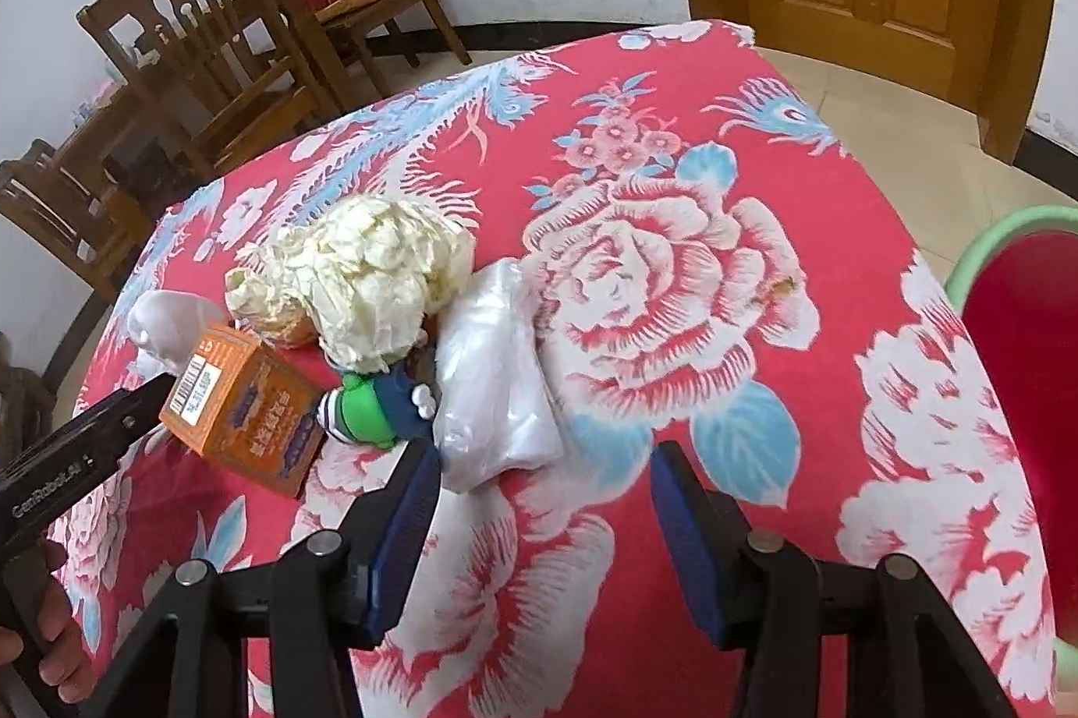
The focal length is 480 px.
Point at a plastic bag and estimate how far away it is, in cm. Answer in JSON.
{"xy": [495, 388], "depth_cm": 13.4}
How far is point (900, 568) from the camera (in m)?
0.061
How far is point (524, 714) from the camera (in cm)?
10.1
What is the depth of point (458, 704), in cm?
10.6
